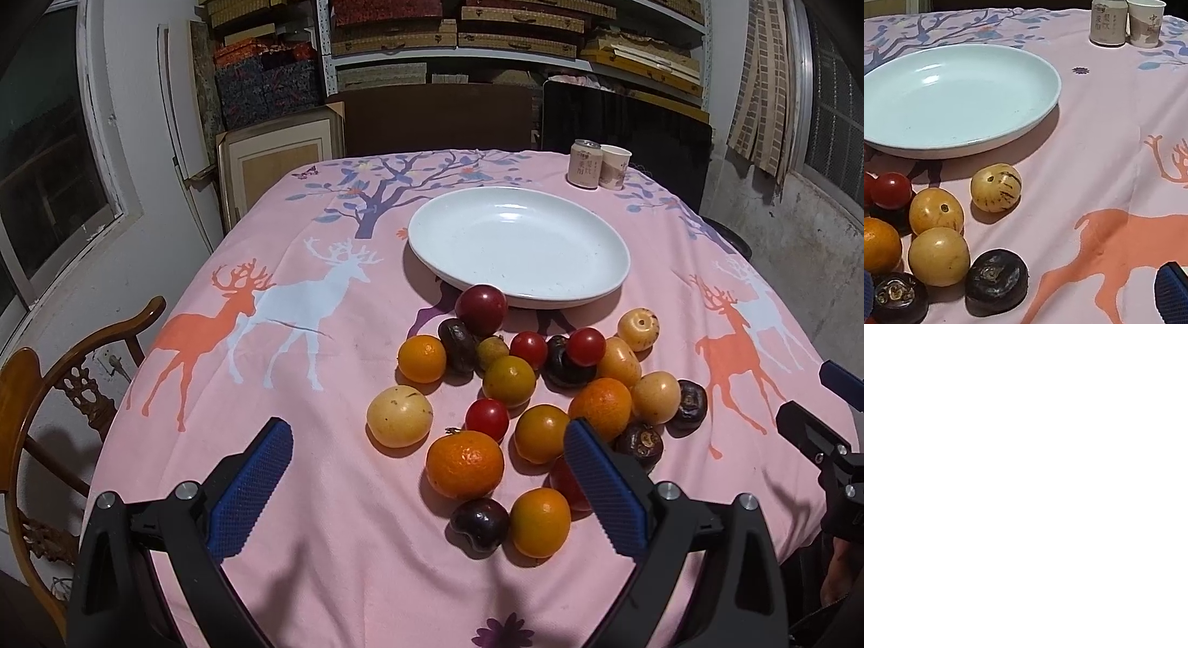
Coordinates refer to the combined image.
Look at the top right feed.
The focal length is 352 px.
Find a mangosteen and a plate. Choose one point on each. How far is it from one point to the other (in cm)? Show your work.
Mangosteen: at (997, 282), depth ≈ 21.2 cm
Plate: at (951, 98), depth ≈ 42.7 cm
Difference across the image ≈ 17.2 cm
Depth difference = 42.7 − 21.2 = 21.5 cm
Straight-line distance = √(difference across the image² + depth difference²) = √(17.2² + 21.5²) = 27.5 cm
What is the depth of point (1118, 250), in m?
0.250
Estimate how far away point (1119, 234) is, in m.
0.261
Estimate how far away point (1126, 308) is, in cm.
21.0
